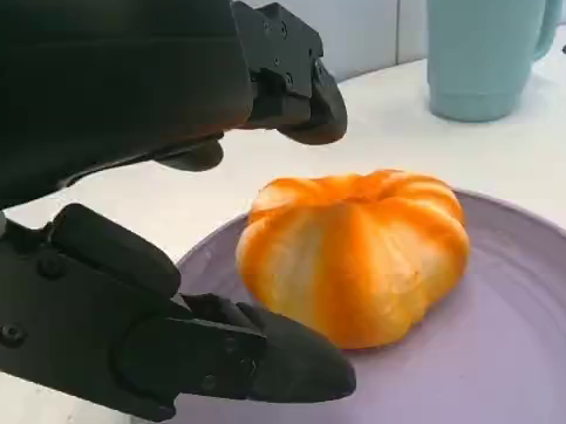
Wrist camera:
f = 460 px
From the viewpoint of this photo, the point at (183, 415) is 18.4 cm away.
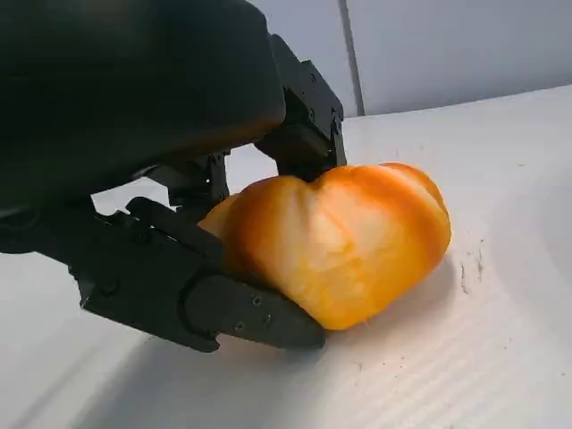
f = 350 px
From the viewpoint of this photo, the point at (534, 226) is 18.0 cm away.
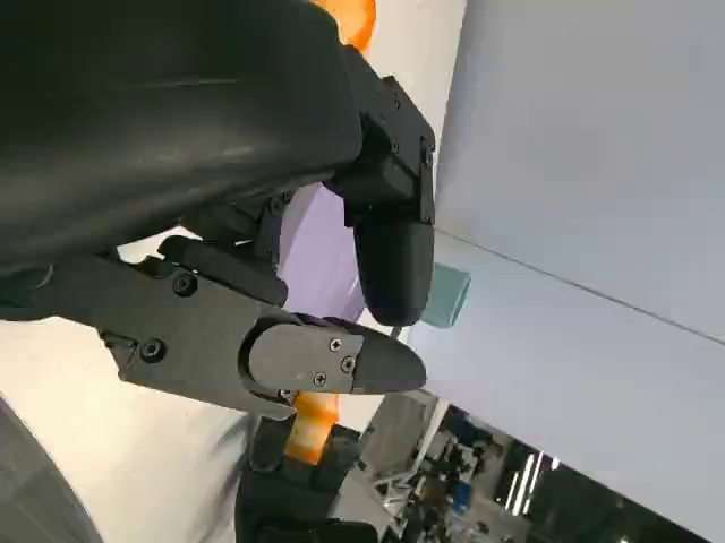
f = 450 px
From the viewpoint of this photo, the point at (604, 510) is 332.1 cm away.
